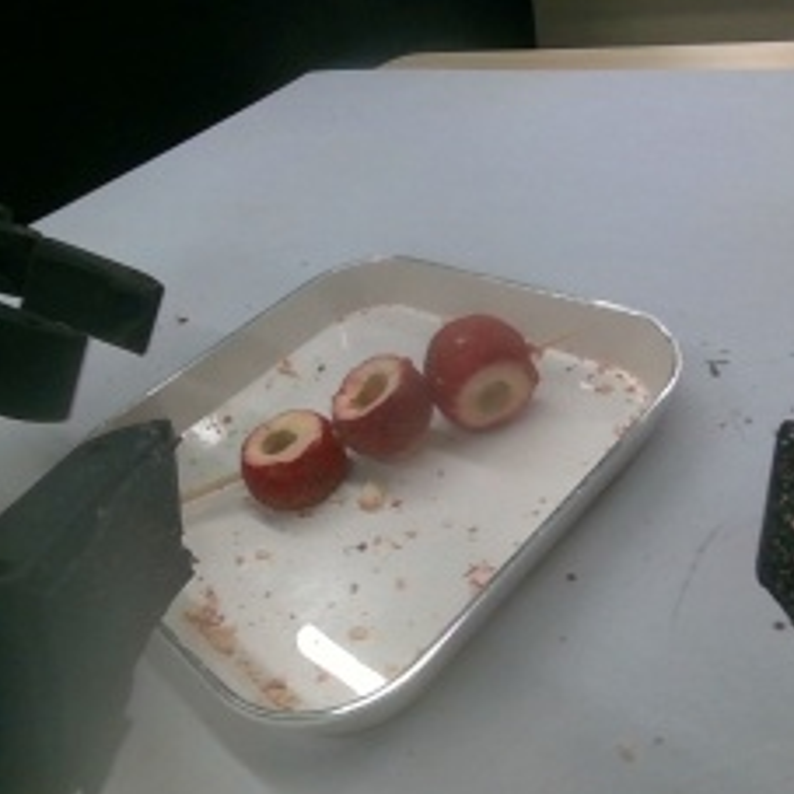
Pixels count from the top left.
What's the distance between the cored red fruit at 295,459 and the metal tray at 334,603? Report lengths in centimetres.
Approx. 4.1 centimetres.
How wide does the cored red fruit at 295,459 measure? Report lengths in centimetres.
Approx. 2.8 centimetres.
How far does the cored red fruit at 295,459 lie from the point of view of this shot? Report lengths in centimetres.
Approx. 20.5 centimetres.
